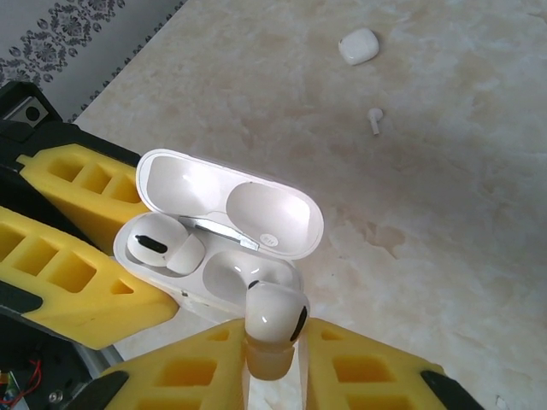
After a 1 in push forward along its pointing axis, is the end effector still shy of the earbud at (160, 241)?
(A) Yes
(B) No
(B) No
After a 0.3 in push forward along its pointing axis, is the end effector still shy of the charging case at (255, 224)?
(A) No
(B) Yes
(B) Yes
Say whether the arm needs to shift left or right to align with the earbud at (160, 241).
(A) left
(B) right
(A) left
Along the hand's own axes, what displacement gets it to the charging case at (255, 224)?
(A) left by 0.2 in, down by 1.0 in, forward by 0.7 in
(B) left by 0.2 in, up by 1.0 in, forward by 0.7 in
(B) left by 0.2 in, up by 1.0 in, forward by 0.7 in
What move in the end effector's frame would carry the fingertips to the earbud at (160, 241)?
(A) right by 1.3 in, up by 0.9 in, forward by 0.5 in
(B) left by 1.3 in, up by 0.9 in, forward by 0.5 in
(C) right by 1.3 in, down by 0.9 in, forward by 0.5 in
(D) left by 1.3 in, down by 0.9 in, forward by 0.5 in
(B) left by 1.3 in, up by 0.9 in, forward by 0.5 in
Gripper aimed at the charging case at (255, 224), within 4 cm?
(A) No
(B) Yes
(B) Yes
